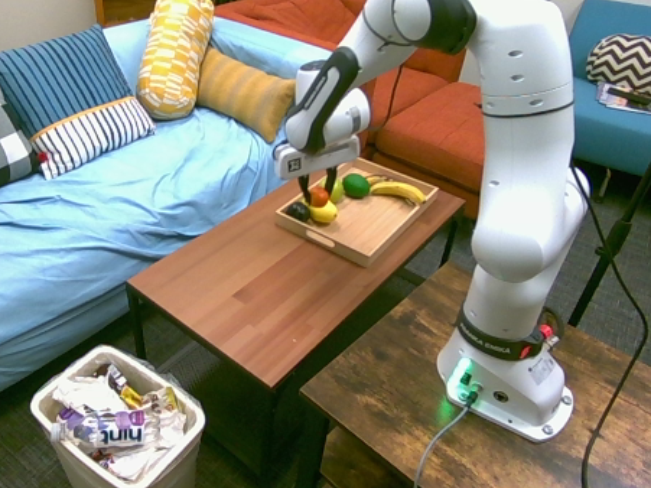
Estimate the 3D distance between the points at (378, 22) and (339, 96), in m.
0.139
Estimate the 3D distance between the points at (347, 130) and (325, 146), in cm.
5.9
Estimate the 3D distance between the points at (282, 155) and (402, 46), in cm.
39.3
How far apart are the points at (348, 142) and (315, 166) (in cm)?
9.0
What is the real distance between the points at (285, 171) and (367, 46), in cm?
39.3
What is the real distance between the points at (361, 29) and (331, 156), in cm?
39.1
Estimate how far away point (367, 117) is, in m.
1.120
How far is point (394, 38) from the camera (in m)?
0.895
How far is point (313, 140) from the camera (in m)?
1.066
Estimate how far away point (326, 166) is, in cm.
129.5
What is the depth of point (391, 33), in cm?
89.1
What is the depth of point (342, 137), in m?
1.103
